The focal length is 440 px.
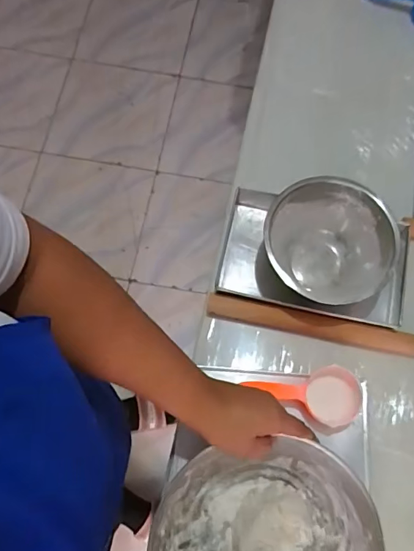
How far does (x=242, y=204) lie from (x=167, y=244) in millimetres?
812

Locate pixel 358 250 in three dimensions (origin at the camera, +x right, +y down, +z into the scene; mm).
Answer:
(225, -37, 641)

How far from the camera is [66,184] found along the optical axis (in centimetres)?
159.6

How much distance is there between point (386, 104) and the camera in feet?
2.534

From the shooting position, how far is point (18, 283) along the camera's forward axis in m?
0.362

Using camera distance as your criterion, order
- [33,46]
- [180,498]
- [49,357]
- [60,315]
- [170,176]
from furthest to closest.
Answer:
[33,46], [170,176], [180,498], [60,315], [49,357]

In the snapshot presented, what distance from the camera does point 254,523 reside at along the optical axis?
0.480 meters

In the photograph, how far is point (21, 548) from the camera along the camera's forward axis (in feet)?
0.712

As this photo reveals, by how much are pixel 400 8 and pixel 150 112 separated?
1.108m

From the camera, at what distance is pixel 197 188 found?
1.527 metres

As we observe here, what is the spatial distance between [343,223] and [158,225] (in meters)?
0.947

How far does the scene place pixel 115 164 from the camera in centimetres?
158.1

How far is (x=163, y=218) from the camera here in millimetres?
1511

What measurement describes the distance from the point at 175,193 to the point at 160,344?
115.5 cm

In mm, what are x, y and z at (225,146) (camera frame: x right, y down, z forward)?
(70, -445, 1563)

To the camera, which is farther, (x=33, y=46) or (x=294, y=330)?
(x=33, y=46)

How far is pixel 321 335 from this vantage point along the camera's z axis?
23.89 inches

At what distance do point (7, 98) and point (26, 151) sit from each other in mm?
246

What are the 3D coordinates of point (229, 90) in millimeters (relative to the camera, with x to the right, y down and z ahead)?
(87, -678, 1676)

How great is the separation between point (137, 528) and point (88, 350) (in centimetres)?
98.1

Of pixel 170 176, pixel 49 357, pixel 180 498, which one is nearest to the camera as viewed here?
pixel 49 357

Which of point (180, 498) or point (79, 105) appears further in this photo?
point (79, 105)

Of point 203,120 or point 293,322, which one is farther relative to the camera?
point 203,120
